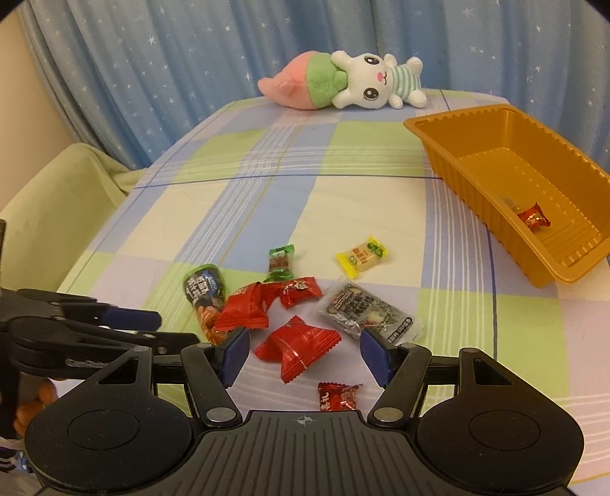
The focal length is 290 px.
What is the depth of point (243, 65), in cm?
69.9
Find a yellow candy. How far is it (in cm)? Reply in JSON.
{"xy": [362, 255], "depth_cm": 26.7}
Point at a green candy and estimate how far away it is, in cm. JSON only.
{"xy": [280, 263], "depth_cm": 28.2}
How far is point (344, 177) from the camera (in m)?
0.371
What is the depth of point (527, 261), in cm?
19.7
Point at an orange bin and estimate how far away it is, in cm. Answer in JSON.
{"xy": [506, 179], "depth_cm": 29.7}
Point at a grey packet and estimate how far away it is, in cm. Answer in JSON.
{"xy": [370, 311], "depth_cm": 21.7}
